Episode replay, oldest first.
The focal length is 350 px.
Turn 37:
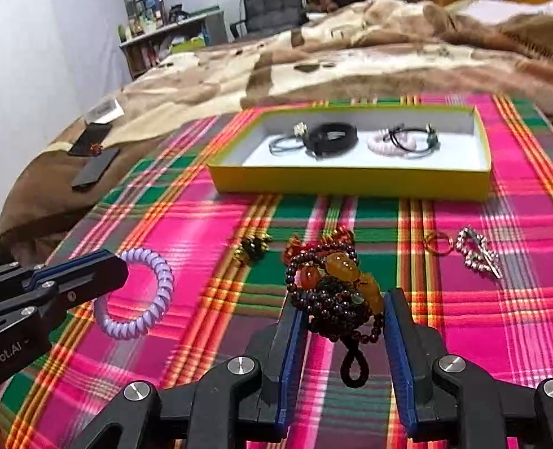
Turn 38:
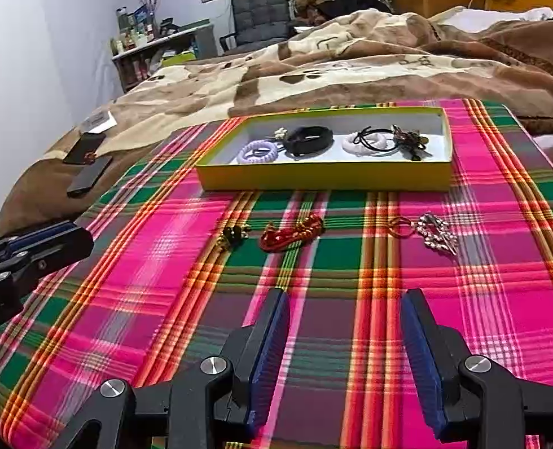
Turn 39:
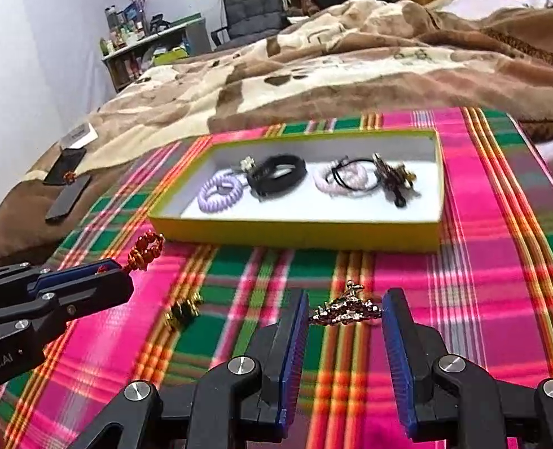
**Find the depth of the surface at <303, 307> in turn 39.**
The camera is 11.2 centimeters from the surface at <303, 307> in turn 39.

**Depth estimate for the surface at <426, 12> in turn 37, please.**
The depth is 113.4 centimeters.

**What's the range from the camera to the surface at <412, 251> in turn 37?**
The depth is 24.5 centimeters.

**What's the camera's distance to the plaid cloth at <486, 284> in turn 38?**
Approximately 20.6 centimeters.

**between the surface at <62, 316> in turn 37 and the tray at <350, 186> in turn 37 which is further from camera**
I'd go with the tray at <350, 186> in turn 37.

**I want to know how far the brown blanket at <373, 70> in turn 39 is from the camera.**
The depth is 78.8 centimeters.

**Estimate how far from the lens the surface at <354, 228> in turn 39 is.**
Approximately 25.7 centimeters.

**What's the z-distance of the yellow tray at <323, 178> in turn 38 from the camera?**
That's 34.2 centimeters.

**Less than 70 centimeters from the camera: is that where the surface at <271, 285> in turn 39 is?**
yes

